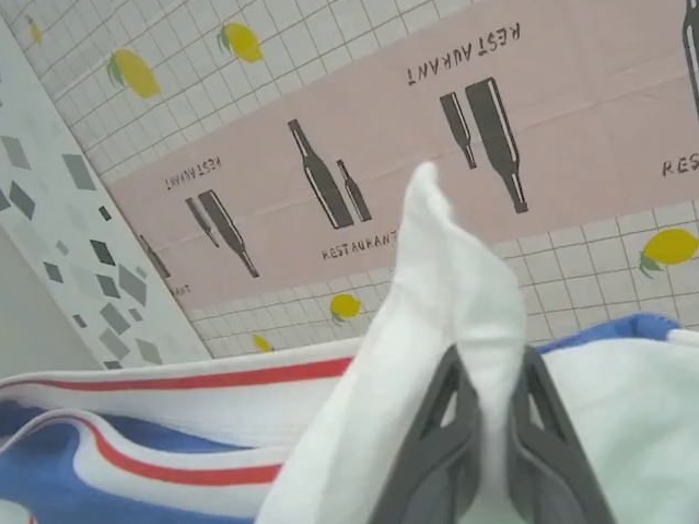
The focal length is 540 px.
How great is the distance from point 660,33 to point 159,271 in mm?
1092

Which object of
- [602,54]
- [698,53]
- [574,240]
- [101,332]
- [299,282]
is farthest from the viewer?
[101,332]

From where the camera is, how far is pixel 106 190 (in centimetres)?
127.5

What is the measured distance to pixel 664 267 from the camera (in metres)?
0.65

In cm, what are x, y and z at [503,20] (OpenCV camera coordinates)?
(18.8, -29.6, 65.7)

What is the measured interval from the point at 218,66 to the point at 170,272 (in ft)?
1.66

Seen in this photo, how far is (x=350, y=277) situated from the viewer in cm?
98.9

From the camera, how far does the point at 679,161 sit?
1.946 ft

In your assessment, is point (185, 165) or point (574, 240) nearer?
point (574, 240)

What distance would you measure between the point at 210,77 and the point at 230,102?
0.05m

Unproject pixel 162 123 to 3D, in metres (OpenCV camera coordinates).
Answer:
(-0.321, -0.245, 1.081)

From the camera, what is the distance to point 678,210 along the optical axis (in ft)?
2.02

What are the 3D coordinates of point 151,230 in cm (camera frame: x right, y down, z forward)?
(-39.7, -6.2, 124.9)

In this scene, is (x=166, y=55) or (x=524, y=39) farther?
(x=166, y=55)

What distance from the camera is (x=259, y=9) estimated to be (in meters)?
0.86

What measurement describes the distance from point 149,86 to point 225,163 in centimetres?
18.4

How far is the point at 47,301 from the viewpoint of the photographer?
1.89 metres

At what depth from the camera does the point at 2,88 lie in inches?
51.97

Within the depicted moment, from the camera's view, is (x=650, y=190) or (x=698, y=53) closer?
(x=698, y=53)

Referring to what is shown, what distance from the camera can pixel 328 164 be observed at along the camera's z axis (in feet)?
2.97

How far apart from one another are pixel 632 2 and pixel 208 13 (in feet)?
2.06

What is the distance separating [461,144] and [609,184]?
21.3cm

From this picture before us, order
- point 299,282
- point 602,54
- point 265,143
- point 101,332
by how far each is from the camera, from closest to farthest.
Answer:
point 602,54, point 265,143, point 299,282, point 101,332
